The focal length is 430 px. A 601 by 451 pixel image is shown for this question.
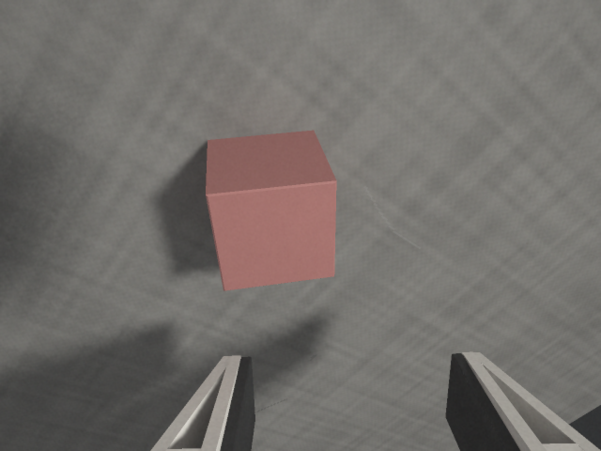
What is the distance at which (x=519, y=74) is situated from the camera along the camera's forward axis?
105mm

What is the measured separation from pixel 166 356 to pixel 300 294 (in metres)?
0.050

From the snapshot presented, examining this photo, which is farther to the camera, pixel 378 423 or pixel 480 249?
pixel 378 423

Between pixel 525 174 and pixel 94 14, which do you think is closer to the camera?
pixel 94 14

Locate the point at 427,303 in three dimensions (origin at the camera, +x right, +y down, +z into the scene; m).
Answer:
(0.043, 0.026, 0.148)

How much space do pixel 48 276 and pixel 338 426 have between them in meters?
0.130

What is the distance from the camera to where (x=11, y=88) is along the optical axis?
8.9cm

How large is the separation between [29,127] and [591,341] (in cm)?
20.9

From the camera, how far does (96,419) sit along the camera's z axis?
0.156 meters

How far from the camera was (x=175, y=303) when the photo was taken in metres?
0.130

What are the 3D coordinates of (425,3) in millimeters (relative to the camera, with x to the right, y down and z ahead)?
(27, -47, 92)

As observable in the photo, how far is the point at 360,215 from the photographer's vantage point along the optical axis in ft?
0.400

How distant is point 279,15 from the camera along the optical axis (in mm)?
89

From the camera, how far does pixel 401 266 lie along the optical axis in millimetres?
136

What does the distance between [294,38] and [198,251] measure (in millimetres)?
61

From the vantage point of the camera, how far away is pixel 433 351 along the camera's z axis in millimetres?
165

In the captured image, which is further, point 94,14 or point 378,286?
point 378,286
